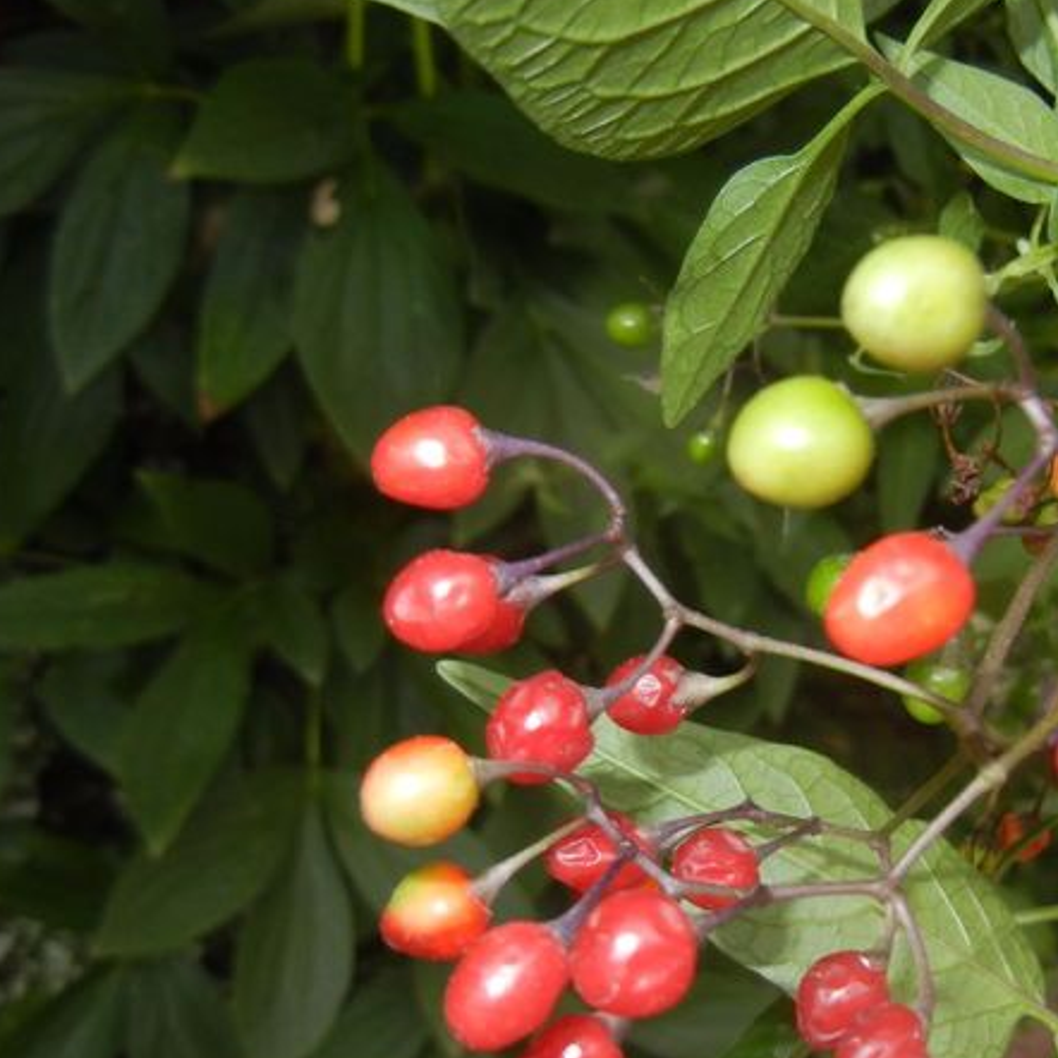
* **est. distance the red berry at [898, 599] to the point at [901, 611]:** 0.1 centimetres
* **est. distance the point at [913, 326] to the point at [264, 211]:** 18.6 centimetres
* **measured depth of the red berry at [898, 599]:** 14.8 centimetres
* **the point at [913, 326] distance to camera:** 14.0 centimetres
* **sensor-to-point at [901, 611] distance:** 14.8 centimetres
* **measured depth of the point at [937, 331]:** 14.1 centimetres
